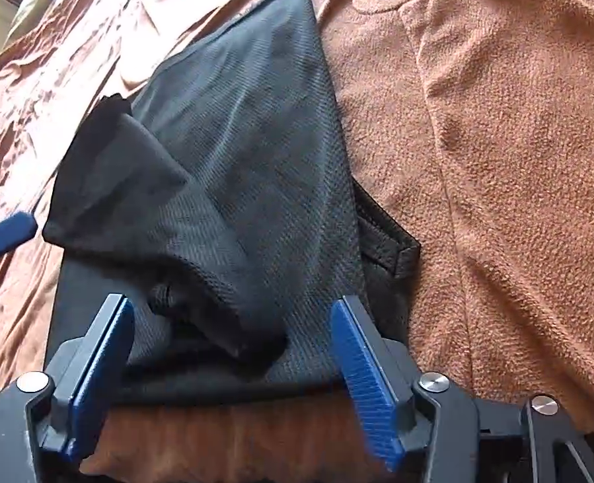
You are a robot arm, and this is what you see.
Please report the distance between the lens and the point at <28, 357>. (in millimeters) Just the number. 323
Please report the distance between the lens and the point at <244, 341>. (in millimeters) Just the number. 155
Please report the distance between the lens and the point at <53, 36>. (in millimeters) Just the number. 919
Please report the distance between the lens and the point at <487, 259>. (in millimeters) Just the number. 131
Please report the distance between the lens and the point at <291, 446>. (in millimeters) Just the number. 156
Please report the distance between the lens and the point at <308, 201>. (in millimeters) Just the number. 189
